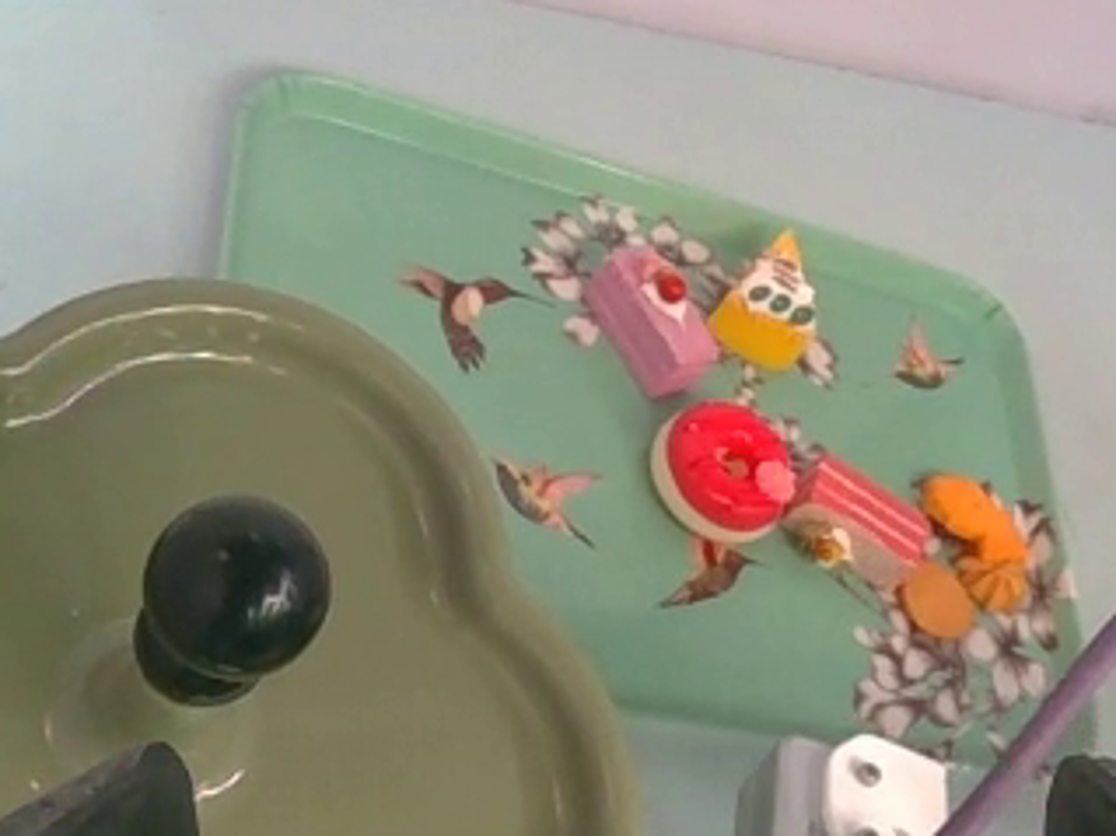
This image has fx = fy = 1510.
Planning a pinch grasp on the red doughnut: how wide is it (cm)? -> 6.8
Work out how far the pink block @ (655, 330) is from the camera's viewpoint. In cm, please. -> 71.0
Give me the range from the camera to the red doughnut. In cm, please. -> 69.6
